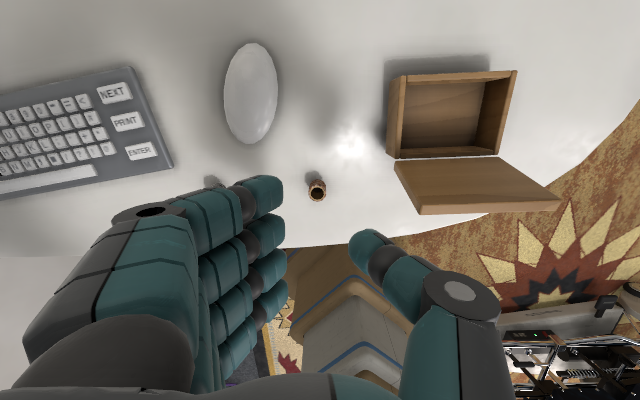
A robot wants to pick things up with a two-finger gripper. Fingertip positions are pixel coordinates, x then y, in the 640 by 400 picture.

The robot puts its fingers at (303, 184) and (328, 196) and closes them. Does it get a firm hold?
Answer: Yes

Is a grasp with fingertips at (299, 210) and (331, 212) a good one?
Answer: No

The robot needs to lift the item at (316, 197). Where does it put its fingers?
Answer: [[300, 186], [333, 188]]

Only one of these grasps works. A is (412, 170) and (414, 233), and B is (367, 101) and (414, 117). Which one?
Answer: B

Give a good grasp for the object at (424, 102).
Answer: [[513, 220], [524, 154]]

